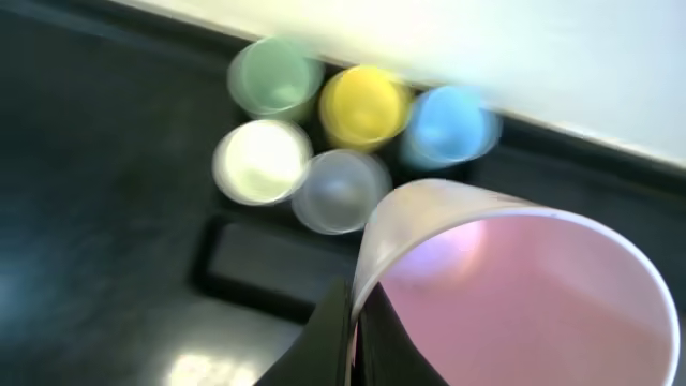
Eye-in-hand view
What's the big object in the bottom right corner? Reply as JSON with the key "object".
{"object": "cup"}
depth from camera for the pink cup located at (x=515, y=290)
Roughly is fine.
14 cm
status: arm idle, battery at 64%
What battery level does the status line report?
The battery is at 64%.
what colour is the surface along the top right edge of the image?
It's white.
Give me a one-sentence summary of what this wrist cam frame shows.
A gripper at the bottom edge is at the rim of a large cup close to the camera, with several smaller-looking cups in different colours grouped on a dark surface behind it.
